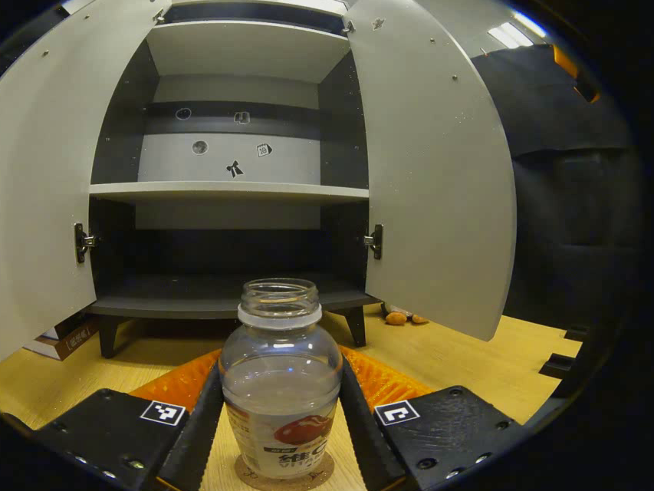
**Which is nearer to the camera, would you say: the point at (426, 76) or the point at (187, 232)? Answer in JSON.**
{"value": "point at (426, 76)"}

**Going by depth from the camera, is the point at (276, 247) the nearer one relative to the point at (417, 163)? Answer in JSON.**
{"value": false}

**As seen in the photo, which lies farther from the camera: the point at (188, 161) or the point at (310, 128)? Answer in JSON.**
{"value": "point at (310, 128)"}

